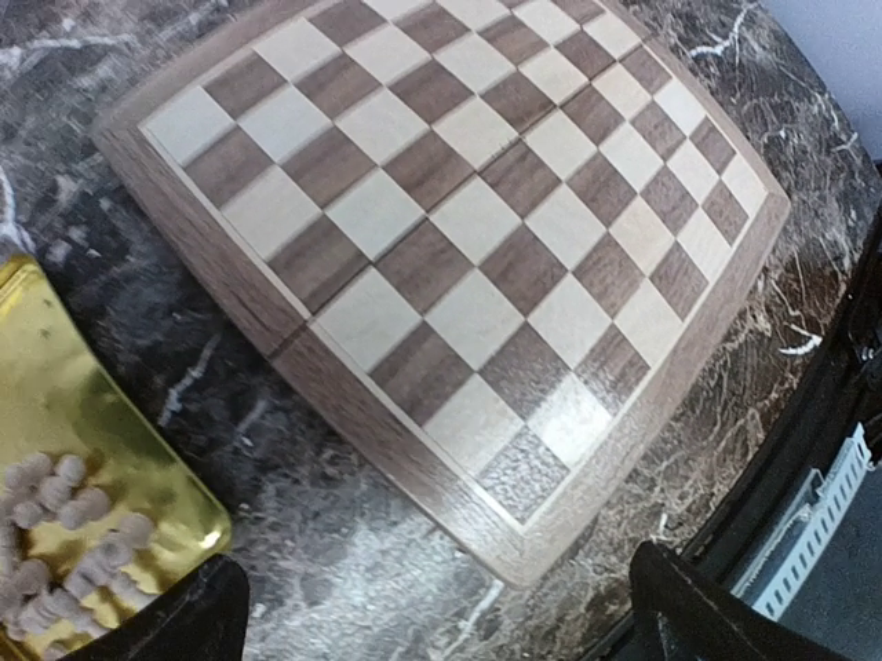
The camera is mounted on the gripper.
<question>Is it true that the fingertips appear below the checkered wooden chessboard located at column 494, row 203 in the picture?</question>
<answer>Yes</answer>
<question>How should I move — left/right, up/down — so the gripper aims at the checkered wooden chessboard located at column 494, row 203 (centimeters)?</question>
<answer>Right 2.4 cm, up 5.8 cm</answer>
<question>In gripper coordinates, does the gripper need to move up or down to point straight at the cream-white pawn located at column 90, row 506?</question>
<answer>Down</answer>
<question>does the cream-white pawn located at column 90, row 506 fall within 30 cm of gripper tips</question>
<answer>Yes</answer>
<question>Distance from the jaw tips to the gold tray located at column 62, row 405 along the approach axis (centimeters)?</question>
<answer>7.8 cm</answer>
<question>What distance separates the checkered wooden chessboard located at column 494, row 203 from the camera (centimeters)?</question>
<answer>19.5 cm</answer>
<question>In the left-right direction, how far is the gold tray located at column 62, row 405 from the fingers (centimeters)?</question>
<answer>Left 17.1 cm</answer>
